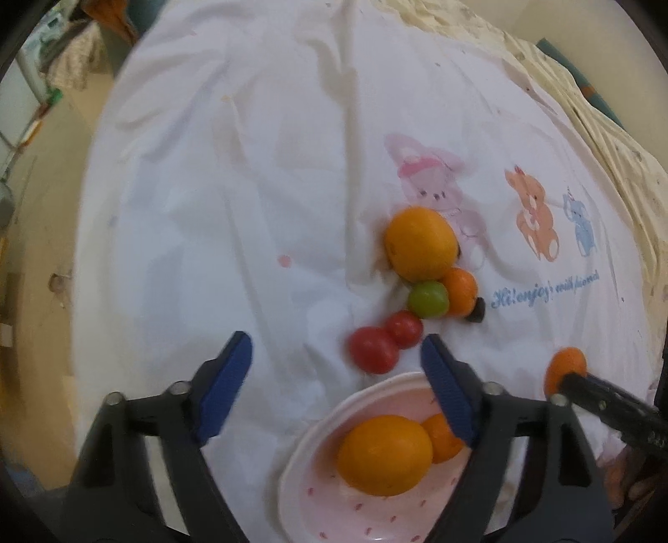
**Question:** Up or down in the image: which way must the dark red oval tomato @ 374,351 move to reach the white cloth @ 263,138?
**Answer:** up

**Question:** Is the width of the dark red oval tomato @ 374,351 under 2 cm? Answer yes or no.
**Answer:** no

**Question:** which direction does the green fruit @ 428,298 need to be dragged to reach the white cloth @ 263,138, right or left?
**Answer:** left

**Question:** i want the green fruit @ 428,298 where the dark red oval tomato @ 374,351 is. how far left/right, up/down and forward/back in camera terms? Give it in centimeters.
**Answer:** 4.1 cm to the left / 3.3 cm down / 1.3 cm back

